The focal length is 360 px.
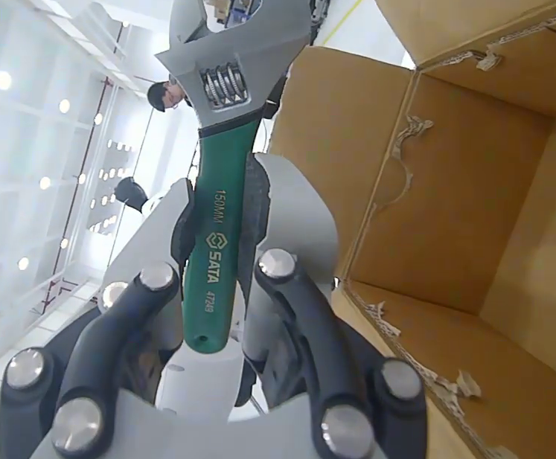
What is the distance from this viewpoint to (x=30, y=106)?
4319 millimetres

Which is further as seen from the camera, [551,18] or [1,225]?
[1,225]

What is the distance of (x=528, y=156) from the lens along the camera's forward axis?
38.7 centimetres

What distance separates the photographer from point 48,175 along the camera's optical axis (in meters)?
5.25

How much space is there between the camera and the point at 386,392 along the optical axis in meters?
0.07

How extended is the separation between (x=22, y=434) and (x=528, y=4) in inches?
11.73

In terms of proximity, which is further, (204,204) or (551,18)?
(551,18)

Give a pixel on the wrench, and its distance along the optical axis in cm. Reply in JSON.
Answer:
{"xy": [226, 58], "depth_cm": 10.9}

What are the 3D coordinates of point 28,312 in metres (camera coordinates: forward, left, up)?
(5.931, 4.469, -1.541)

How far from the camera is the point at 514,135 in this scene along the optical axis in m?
0.38

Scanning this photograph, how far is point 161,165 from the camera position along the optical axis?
653.9cm

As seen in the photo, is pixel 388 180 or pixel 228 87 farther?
pixel 388 180

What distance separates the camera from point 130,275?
0.09 meters

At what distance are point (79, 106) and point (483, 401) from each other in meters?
6.69

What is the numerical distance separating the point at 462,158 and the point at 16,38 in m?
5.27

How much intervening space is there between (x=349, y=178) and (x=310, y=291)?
304 mm

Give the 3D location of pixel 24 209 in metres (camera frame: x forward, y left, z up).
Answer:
(4.931, 3.906, 0.262)

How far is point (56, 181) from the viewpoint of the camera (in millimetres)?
5500
